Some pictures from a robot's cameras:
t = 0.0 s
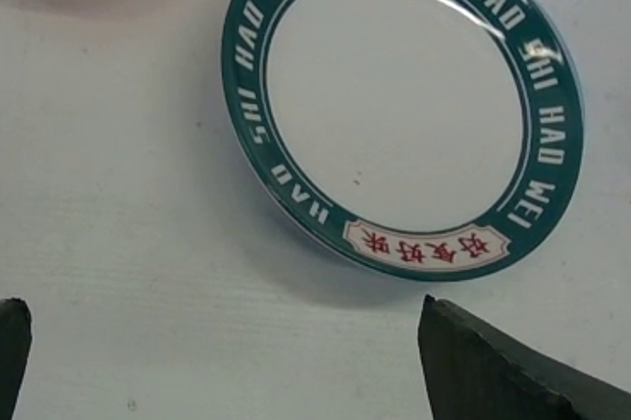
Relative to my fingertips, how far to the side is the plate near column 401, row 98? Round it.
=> 9 cm to the right
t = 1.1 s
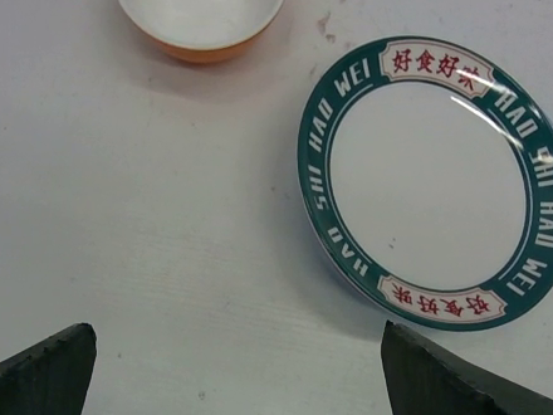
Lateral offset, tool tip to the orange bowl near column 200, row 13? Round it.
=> 3 cm to the left
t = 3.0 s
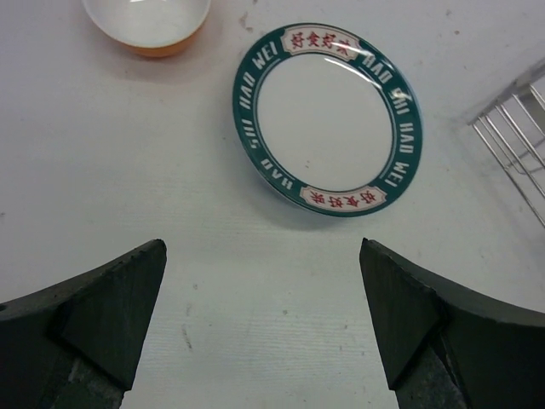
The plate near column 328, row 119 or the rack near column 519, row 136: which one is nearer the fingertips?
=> the plate
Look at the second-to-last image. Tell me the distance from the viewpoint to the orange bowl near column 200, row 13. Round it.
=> 36 cm
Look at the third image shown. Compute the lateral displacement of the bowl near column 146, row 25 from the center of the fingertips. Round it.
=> 13 cm to the left
